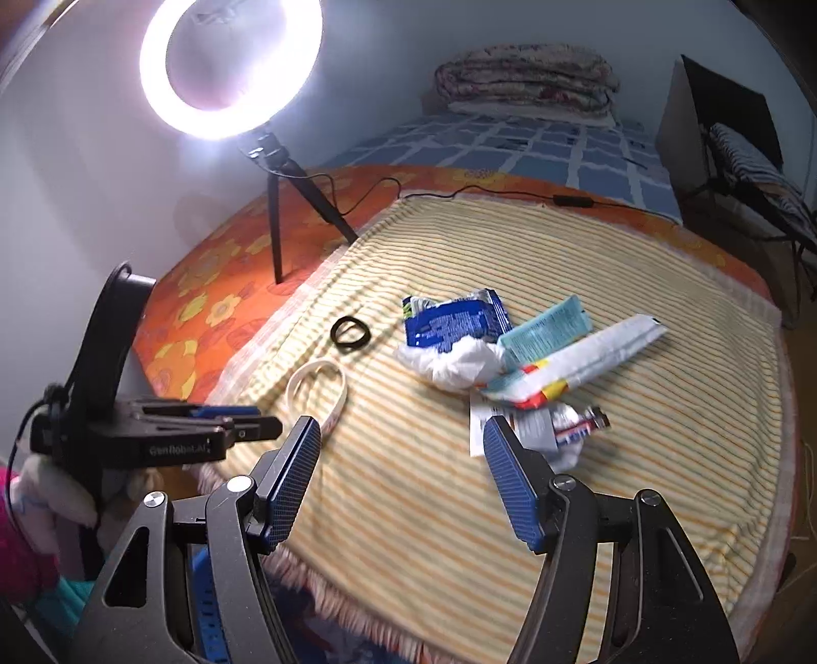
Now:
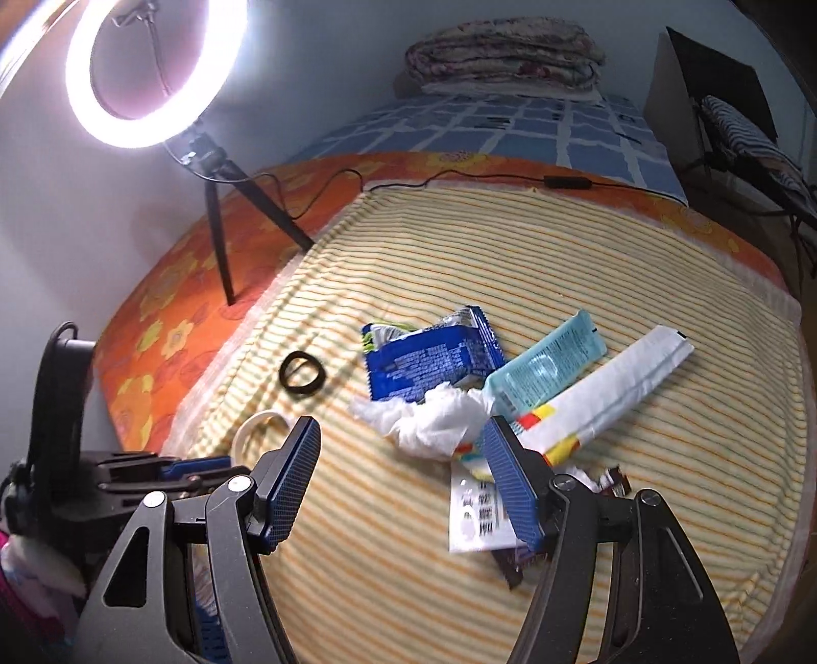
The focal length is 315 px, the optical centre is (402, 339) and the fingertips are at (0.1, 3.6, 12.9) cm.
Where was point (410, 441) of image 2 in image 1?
[442, 373]
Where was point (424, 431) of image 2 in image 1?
[453, 363]
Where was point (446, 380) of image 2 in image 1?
[468, 335]
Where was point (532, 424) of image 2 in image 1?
[532, 370]
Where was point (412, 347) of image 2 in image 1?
[443, 312]
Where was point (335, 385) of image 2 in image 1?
[378, 342]
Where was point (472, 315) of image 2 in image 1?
[488, 295]
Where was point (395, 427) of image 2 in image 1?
[429, 367]
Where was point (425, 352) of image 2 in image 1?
[453, 316]
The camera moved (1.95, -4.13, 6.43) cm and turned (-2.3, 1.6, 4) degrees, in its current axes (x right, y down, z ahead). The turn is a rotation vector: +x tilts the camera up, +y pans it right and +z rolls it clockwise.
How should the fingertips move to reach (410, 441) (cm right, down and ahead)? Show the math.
Same point in image 1: (442, 373)
Lens distortion: small
Corrected for the turn = (442, 373) rotated by (2.3, -1.6, -4) degrees = (435, 358)
Disparity in y = 358 - 441 = -83 px
Pixels from centre = 358 - 339 = 19 px
Depth = (focal length × move down - pixels from centre × move ahead) / disparity = (315 × (-4.13) - 19 × 6.43) / (-83) = (-1300.95 - 122.17) / (-83) = -1423.12 / (-83) = 17.1 cm
Right of the camera ≈ 0.5 cm
Down from the camera ≈ 5.7 cm
From the fingertips = (right, down, depth) - fingertips = (0.5, 5.7, 17.1) - (0.1, 3.6, 12.9) = (0.4, 2.1, 4.2) cm
Is that point where the fingertips would close? no
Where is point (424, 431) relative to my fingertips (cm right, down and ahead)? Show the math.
Same point in image 1: (453, 363)
Lens distortion: small
Corrected for the turn = (453, 363) rotated by (2.3, -1.6, -4) degrees = (445, 347)
Disparity in y = 347 - 431 = -84 px
Pixels from centre = 347 - 339 = 8 px
Depth = (focal length × move down - pixels from centre × move ahead) / disparity = (315 × (-4.13) - 8 × 6.43) / (-84) = (-1300.95 - 51.44) / (-84) = -1352.39 / (-84) = 16.1 cm
Right of the camera ≈ 1.2 cm
Down from the camera ≈ 4.9 cm
From the fingertips = (right, down, depth) - fingertips = (1.2, 4.9, 16.1) - (0.1, 3.6, 12.9) = (1.1, 1.3, 3.2) cm
Is that point where the fingertips would close? no
